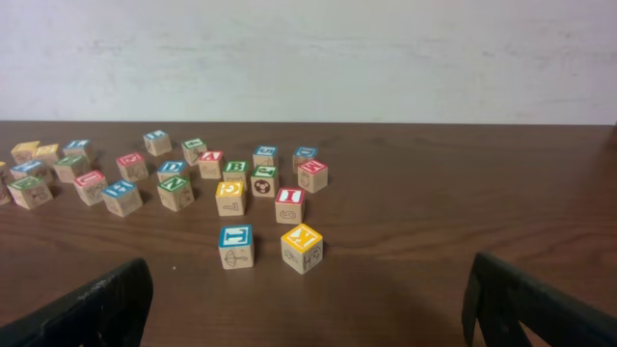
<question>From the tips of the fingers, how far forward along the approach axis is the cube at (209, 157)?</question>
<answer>34 centimeters.</answer>
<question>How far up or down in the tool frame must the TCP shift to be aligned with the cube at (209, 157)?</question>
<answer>Down by 9 centimeters.</answer>
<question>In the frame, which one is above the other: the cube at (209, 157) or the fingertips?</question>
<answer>The cube at (209, 157).</answer>
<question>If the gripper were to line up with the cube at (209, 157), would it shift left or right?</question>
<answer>Left.</answer>
